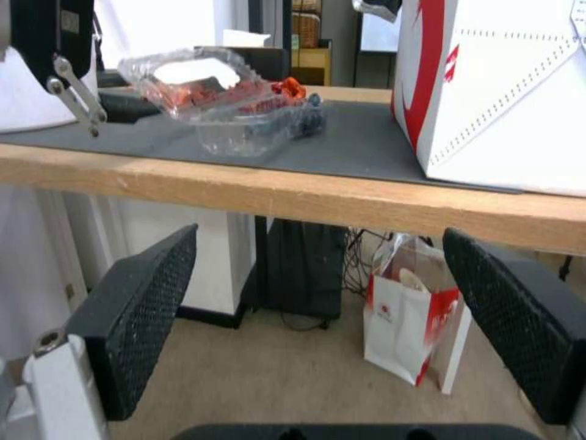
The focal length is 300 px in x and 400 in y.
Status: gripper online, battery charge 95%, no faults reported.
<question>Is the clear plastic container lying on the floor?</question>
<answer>No, the clear plastic container is on the table.</answer>
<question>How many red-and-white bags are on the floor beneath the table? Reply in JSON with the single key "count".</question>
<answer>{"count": 1}</answer>
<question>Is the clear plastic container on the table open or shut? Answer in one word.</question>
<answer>Open</answer>
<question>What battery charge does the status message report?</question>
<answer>The status message reports a battery charge of 95%.</answer>
<question>Could you estimate how far the container located at (507, 91) is from the camera? (Unit: millimeters) Roughly is fine.</question>
<answer>The image puts the container located at (507, 91) at a depth of 247 mm.</answer>
<question>Depth estimate for the mat located at (360, 143), please. (Unit: millimeters) Roughly is fine.</question>
<answer>The distance from the camera to the mat located at (360, 143) is 380 mm.</answer>
<question>Not the pixel distance, the real one: how far is the small paper bag located at (407, 318) from the mat located at (360, 143)? (Unit: millimeters) Roughly is fine.</question>
<answer>A straight line from the small paper bag located at (407, 318) to the mat located at (360, 143) would be 775 mm long.</answer>
<question>Please verify whether the lens is less than 90 mm from the surface at (119, 357).</question>
<answer>Yes</answer>
